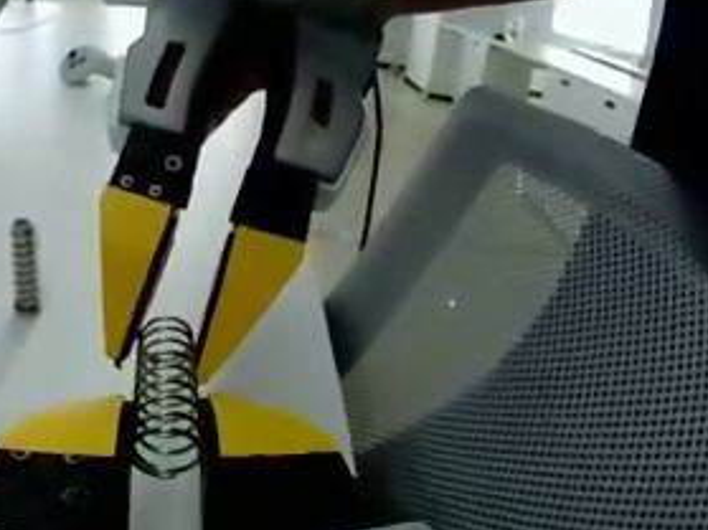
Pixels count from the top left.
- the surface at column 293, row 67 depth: 165 millimeters
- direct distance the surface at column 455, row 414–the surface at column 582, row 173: 131 millimeters
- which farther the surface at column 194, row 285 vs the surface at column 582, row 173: the surface at column 194, row 285
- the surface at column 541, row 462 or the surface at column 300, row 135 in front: the surface at column 300, row 135
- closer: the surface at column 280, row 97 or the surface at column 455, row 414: the surface at column 280, row 97
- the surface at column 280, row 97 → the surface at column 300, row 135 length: 17 millimeters
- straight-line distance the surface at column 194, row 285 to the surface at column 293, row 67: 202 millimeters
